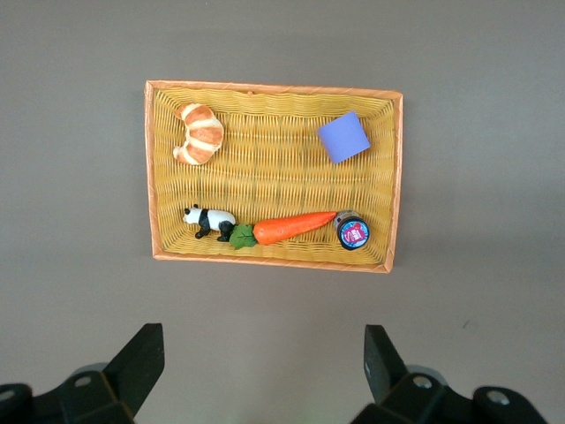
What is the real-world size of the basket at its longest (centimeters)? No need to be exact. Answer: 40 cm
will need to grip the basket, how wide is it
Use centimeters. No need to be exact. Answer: 28 cm
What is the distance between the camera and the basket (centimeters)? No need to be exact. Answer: 59 cm
